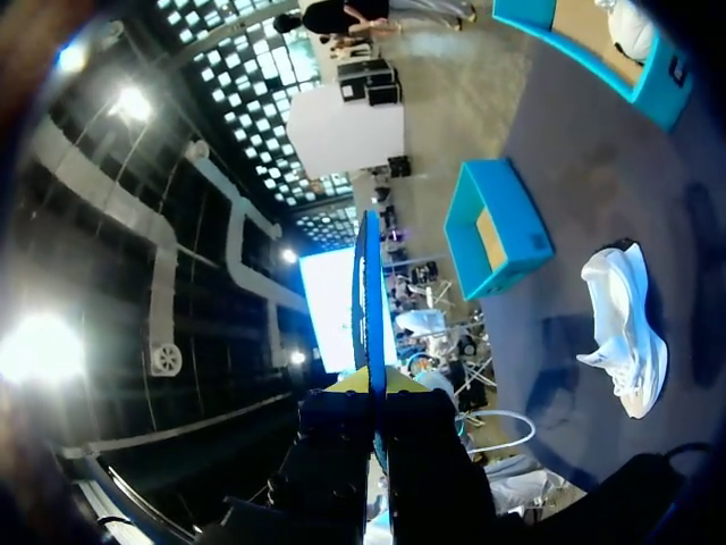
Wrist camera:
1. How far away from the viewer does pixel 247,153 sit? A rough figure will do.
About 5.7 m
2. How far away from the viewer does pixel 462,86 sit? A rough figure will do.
About 1.8 m
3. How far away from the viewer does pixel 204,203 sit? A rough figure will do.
About 4.9 m
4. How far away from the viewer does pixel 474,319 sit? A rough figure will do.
About 3.1 m
